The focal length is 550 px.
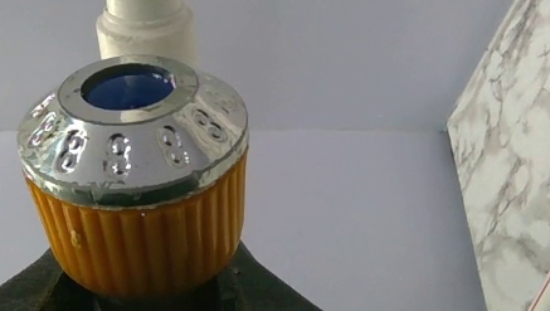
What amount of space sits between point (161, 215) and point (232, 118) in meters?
0.020

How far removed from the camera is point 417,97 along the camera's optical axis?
90.0 cm

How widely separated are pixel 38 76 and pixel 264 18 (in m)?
0.361

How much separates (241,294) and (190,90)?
3.5 cm

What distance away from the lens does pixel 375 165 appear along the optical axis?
0.944 metres

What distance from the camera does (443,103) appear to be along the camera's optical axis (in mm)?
917

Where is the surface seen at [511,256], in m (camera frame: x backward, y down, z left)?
(-0.722, 0.123, -0.283)

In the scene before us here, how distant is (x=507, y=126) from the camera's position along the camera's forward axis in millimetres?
742

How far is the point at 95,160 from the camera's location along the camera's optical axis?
0.076m

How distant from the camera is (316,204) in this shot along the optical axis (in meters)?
0.897

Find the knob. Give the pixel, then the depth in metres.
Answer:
(135, 179), 0.076 metres

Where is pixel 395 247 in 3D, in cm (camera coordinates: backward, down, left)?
(-87.1, 13.9, -17.8)

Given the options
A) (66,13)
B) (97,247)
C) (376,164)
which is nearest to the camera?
(97,247)

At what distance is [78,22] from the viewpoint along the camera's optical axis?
710 mm

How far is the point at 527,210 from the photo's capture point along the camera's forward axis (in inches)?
27.23

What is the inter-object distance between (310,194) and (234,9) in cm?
33.5

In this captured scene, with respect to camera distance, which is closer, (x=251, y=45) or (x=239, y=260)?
(x=239, y=260)

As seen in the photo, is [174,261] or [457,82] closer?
[174,261]
